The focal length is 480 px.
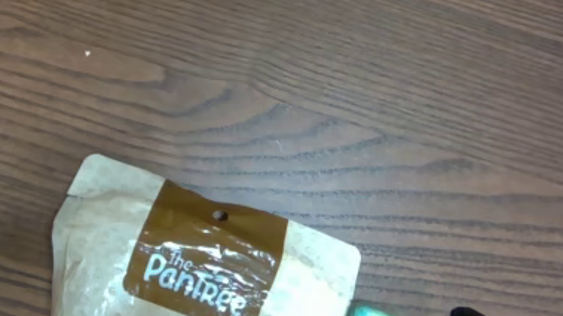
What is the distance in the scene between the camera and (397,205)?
0.287 metres

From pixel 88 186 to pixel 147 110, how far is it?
0.176 feet

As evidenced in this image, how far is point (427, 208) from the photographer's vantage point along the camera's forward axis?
0.291 metres

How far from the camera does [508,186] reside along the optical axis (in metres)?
0.306

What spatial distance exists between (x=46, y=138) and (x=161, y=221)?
81 mm

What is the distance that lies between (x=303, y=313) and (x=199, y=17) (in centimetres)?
17.3

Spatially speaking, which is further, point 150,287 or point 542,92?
point 542,92

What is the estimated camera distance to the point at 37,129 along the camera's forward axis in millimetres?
244

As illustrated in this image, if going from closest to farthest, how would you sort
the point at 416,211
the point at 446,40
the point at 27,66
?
the point at 27,66, the point at 416,211, the point at 446,40

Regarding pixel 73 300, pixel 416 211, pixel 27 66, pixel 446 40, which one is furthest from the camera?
pixel 446 40

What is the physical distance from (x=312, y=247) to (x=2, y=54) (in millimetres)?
199

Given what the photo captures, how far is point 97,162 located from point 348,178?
0.140 m

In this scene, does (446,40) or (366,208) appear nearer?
(366,208)

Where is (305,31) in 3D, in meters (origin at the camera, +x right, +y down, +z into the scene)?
(0.013, -0.075, 0.292)

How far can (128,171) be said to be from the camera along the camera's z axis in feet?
0.810

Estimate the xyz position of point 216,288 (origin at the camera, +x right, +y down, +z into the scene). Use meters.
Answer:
(-0.032, 0.064, 0.233)

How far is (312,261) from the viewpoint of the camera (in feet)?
0.832

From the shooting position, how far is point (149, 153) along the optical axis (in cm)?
25.7

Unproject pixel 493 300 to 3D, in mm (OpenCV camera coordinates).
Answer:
(118, 81, 292)

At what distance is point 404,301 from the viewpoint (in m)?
0.279

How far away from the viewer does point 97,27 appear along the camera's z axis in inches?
10.29

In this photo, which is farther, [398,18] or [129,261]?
[398,18]

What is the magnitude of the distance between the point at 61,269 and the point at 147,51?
0.128 m
